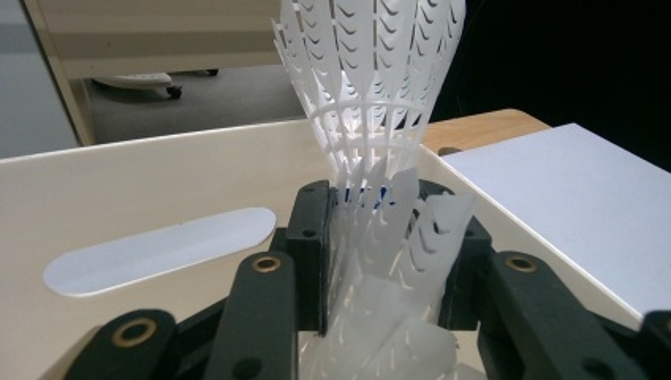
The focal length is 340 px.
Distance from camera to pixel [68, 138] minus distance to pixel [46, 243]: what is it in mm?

1003 millimeters

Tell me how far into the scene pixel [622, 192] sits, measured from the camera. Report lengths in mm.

414 millimeters

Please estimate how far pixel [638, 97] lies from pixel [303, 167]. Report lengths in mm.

1282 millimeters

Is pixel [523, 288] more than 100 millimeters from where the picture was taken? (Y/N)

N

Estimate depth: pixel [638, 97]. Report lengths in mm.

1002 millimeters

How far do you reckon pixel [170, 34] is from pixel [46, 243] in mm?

1228 millimeters

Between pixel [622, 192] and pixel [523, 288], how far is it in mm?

470 millimeters

